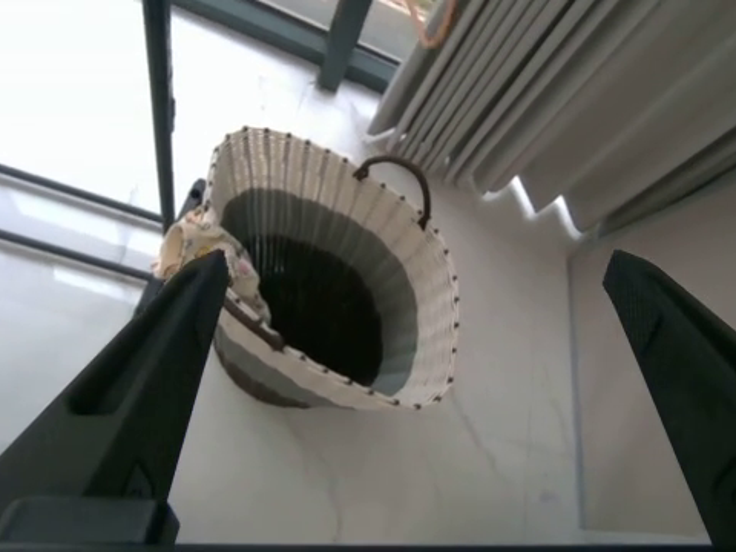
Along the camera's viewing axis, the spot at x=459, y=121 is 1.34 meters out.
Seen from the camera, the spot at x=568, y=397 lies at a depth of 1.46 meters.
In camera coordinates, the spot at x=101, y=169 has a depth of 1.20 meters.
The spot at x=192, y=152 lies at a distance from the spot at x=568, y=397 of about 1.27 meters.
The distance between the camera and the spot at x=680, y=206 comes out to 1.32 meters.
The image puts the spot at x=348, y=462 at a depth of 1.17 meters.
